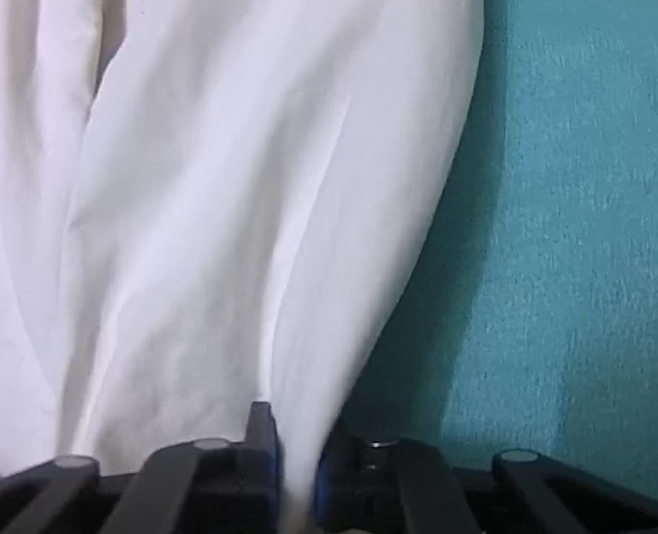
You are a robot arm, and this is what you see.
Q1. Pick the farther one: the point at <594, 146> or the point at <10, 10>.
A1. the point at <10, 10>

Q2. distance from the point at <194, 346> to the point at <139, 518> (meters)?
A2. 0.084 m

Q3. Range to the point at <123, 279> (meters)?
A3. 0.162 m

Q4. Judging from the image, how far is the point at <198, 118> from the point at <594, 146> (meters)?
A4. 0.113 m

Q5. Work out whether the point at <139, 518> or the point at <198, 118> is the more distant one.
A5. the point at <198, 118>

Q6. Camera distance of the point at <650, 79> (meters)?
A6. 0.171 m

